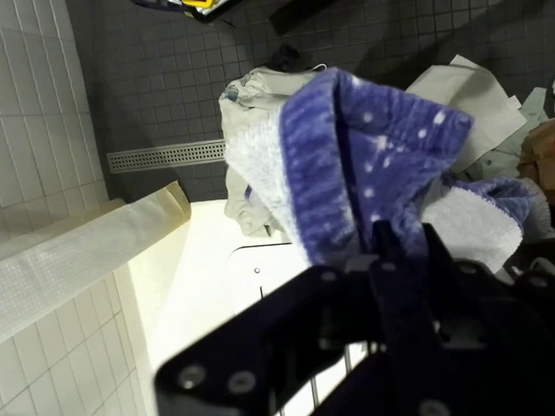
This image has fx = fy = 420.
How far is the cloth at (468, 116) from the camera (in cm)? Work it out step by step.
Actual span ≈ 30.3 cm
Endpoints: (432, 66), (491, 148)
Span in pixels = √((491 - 432)² + (148 - 66)²) = 101 px
Distance from the camera = focal length · actual span / span in pixels = 420 · 30.3 / 101 = 126.0 cm
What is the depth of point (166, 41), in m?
1.35
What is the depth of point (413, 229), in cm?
15.9
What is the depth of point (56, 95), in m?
1.26
